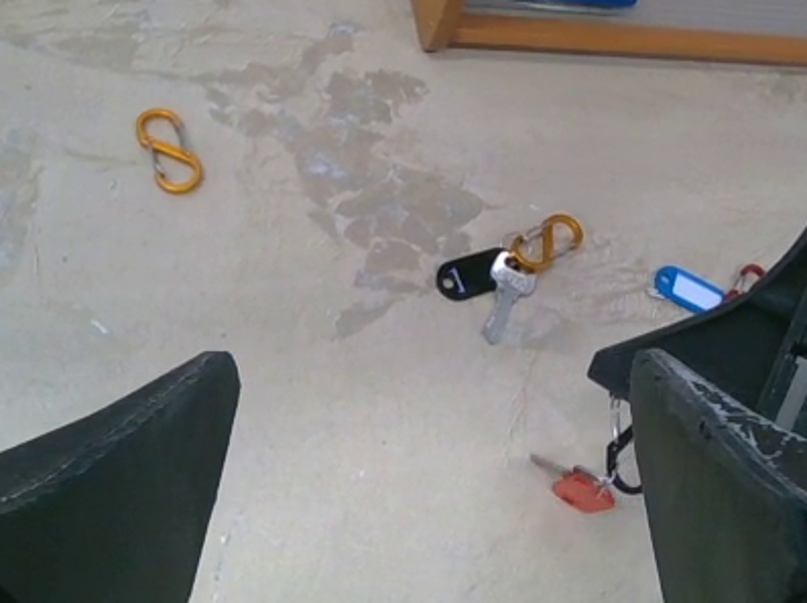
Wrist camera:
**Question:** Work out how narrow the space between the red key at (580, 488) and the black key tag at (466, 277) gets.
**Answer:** 85 mm

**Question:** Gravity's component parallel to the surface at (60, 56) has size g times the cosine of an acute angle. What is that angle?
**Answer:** 90 deg

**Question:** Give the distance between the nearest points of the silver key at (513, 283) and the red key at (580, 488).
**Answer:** 59 mm

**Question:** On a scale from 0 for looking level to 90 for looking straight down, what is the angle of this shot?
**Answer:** 63 deg

